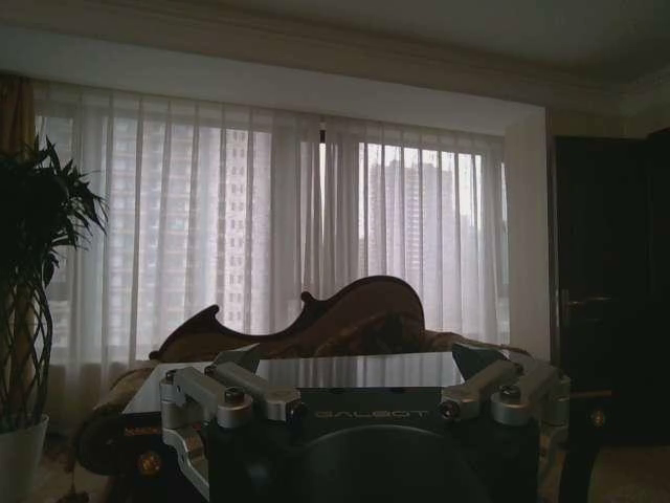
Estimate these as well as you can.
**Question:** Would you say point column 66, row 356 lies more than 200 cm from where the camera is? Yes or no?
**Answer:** yes

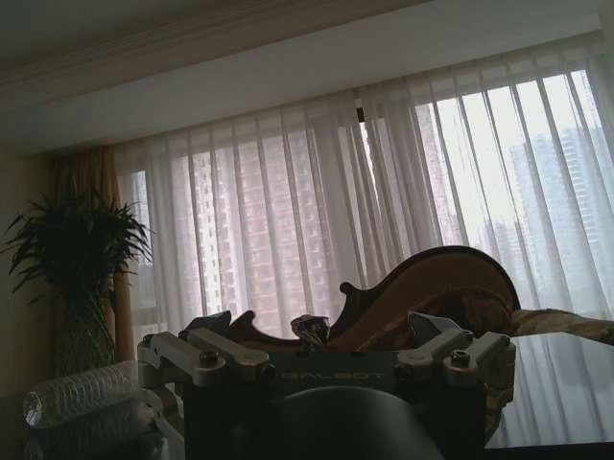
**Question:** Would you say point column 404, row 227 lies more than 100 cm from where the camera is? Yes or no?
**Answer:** yes

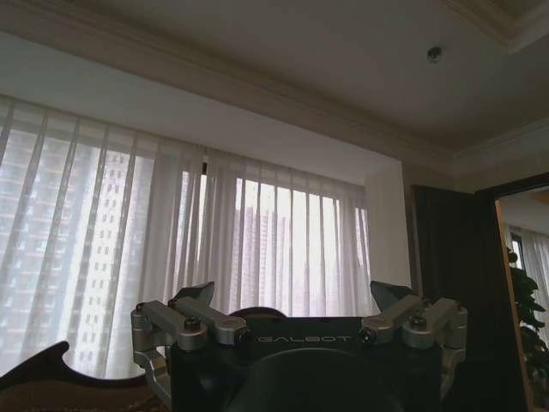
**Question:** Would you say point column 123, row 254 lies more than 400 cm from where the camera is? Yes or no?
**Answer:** no

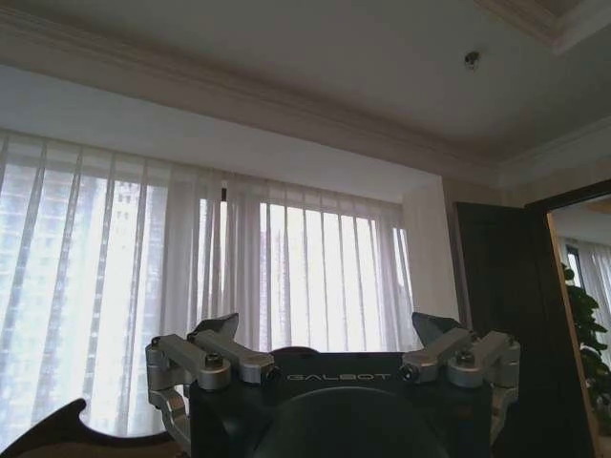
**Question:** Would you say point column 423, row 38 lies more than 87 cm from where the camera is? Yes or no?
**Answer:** yes

